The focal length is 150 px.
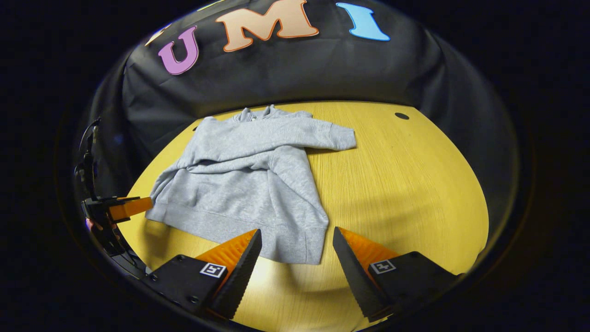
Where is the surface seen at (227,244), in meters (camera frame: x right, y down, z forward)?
(-0.061, 0.074, 0.105)

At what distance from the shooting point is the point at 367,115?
16.10 inches

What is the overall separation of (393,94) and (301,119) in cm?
45.6

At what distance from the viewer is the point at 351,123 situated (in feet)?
1.24

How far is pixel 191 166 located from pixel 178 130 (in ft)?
1.84

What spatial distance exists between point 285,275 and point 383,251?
129 millimetres

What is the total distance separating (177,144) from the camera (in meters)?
0.48

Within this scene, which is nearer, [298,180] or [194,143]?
[298,180]

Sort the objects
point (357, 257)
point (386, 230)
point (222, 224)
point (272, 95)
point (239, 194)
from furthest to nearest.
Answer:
point (272, 95) → point (239, 194) → point (222, 224) → point (386, 230) → point (357, 257)

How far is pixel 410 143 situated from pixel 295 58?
50.3 cm

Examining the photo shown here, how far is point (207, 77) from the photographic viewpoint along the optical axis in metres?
0.43

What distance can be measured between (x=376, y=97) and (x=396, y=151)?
1.218 feet

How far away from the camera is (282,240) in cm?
17.5

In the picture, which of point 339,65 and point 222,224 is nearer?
point 222,224

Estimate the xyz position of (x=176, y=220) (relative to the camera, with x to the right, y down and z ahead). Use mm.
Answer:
(-240, 117, 208)

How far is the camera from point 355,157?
278 mm

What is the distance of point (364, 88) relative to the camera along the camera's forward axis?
454 millimetres

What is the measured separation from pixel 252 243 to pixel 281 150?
0.19 m

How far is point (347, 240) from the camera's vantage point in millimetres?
113

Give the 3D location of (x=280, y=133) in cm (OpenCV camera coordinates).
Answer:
(-3.3, -9.4, 32.2)

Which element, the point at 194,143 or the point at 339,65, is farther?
the point at 339,65

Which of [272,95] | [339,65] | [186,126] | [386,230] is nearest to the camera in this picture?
[386,230]

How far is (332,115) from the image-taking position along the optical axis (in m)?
0.43
